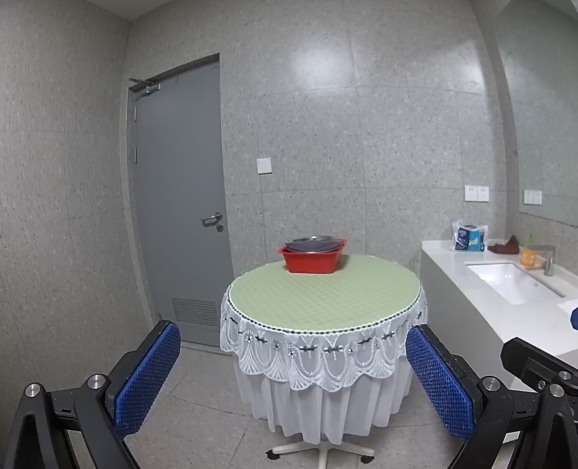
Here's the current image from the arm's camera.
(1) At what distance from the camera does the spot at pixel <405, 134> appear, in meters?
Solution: From the lens, the spot at pixel <405, 134> is about 1.3 m away.
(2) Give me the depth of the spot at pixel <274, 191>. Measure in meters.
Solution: In this image, the depth of the spot at pixel <274, 191> is roughly 1.6 m.
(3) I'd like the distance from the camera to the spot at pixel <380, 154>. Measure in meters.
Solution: The spot at pixel <380, 154> is at a depth of 1.4 m.
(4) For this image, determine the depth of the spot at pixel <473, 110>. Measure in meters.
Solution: Looking through the camera, the spot at pixel <473, 110> is about 1.2 m away.
